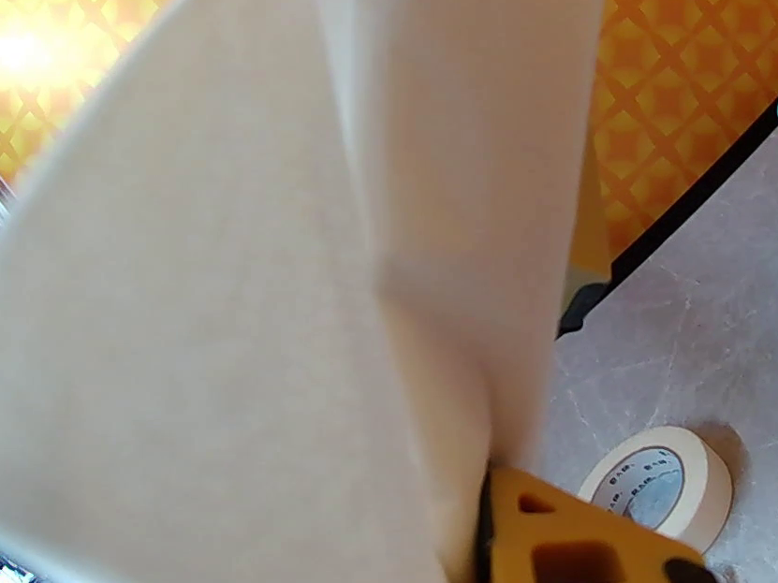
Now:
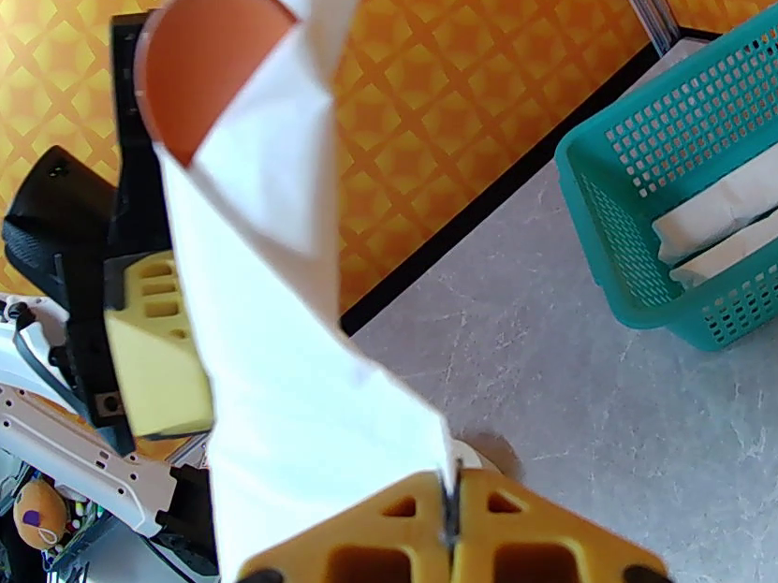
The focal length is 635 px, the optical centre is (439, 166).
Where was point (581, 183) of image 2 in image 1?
out of view
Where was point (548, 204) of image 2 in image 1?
[771, 178]
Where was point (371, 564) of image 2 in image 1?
on the gripper
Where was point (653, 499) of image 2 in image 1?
out of view
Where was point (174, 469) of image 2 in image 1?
hidden
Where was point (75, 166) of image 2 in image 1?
moved
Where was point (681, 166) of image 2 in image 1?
out of view
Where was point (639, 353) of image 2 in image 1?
out of view
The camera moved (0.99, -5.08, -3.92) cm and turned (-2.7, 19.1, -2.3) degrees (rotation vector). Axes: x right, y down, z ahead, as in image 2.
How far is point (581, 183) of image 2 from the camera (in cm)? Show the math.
Same point in image 1: out of view, so can't triangulate
Depth ≈ 52.4 cm
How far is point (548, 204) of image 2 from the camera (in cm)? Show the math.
Same point in image 1: (771, 178)
Lens distortion: too large to triangulate
Depth ≈ 70.7 cm
